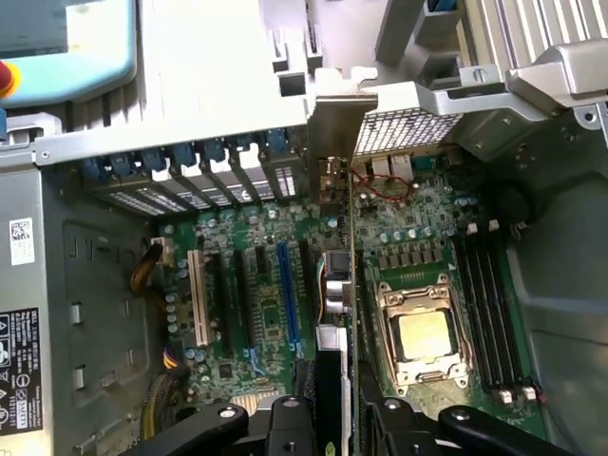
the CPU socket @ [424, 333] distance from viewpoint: 33cm.
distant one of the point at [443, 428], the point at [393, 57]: The point at [393, 57].
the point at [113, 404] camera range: 26cm.
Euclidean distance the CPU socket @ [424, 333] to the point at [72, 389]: 27cm.
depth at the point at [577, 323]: 26cm.
